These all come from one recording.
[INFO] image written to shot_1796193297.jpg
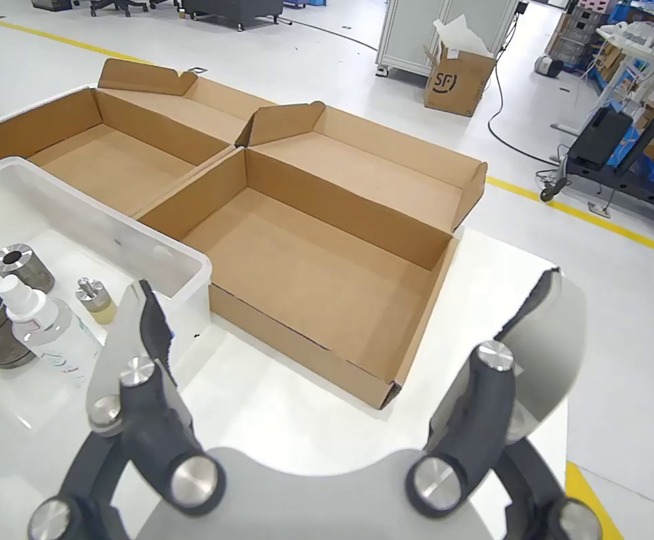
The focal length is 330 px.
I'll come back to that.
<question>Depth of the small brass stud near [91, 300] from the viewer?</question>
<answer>Somewhere near 31.3 cm.</answer>
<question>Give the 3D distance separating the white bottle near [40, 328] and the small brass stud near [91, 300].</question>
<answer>Just about 8.6 cm.</answer>
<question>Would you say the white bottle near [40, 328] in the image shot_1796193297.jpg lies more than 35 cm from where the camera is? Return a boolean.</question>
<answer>False</answer>
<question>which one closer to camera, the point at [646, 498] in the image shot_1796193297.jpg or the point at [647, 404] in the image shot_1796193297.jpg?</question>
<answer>The point at [646, 498] in the image shot_1796193297.jpg.</answer>
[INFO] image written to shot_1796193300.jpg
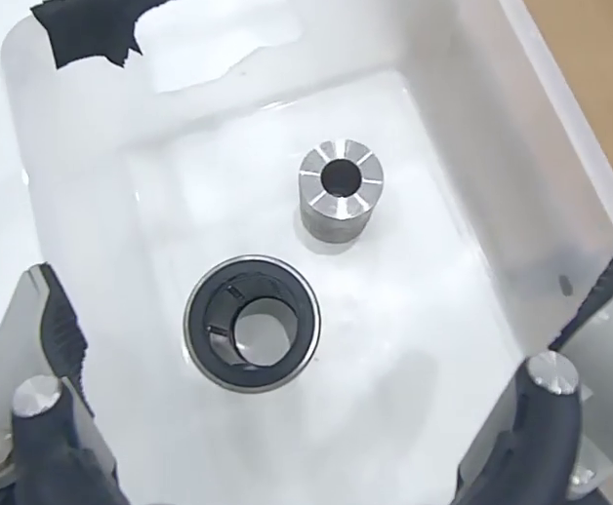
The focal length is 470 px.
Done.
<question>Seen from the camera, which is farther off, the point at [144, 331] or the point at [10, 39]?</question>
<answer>Looks like the point at [144, 331].</answer>
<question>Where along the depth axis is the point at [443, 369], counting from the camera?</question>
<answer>About 23.7 cm.</answer>
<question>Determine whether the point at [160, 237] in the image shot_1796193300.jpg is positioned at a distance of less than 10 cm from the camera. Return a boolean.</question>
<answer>False</answer>
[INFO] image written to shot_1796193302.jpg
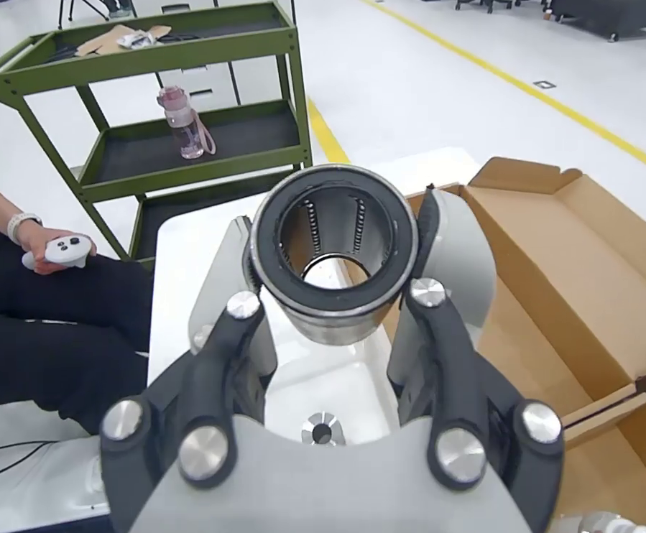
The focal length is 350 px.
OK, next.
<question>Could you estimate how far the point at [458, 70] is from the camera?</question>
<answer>Close to 209.4 cm.</answer>
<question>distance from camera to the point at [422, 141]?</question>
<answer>The camera is 162.9 cm from the point at [422, 141].</answer>
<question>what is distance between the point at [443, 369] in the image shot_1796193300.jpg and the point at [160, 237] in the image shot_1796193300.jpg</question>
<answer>approx 16.4 cm</answer>
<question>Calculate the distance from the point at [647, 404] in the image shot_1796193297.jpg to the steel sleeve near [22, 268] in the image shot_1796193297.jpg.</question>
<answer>About 158.7 cm, straight-line.</answer>
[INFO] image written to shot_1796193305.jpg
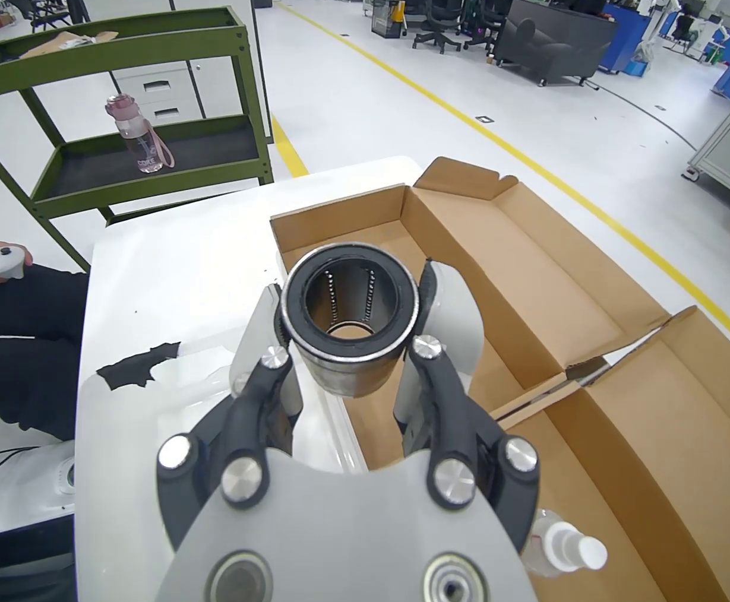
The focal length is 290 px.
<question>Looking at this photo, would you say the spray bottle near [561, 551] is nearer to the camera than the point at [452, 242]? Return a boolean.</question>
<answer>True</answer>
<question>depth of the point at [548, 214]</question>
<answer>About 45.7 cm.</answer>
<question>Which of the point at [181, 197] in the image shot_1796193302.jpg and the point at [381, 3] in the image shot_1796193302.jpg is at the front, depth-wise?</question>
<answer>Pretty sure it's the point at [181, 197] in the image shot_1796193302.jpg.</answer>
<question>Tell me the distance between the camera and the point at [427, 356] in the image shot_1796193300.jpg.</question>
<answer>23.9 cm or so.</answer>
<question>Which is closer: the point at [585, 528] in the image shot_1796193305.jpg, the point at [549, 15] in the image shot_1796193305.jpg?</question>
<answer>The point at [585, 528] in the image shot_1796193305.jpg.</answer>
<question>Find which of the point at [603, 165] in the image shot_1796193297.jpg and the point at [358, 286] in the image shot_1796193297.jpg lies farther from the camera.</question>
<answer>The point at [603, 165] in the image shot_1796193297.jpg.</answer>
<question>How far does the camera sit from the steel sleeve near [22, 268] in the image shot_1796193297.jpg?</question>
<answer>31.9 cm from the camera.</answer>
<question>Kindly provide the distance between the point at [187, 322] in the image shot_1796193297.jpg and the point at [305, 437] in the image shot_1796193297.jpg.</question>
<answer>Just about 15.0 cm.</answer>
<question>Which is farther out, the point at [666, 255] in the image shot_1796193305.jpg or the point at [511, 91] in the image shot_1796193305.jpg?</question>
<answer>The point at [511, 91] in the image shot_1796193305.jpg is deeper.</answer>
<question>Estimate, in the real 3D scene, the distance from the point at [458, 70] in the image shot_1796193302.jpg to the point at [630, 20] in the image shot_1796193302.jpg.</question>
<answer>It's about 151.6 cm.</answer>
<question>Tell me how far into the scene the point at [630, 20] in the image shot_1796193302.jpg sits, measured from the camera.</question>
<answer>Somewhere near 206.1 cm.</answer>
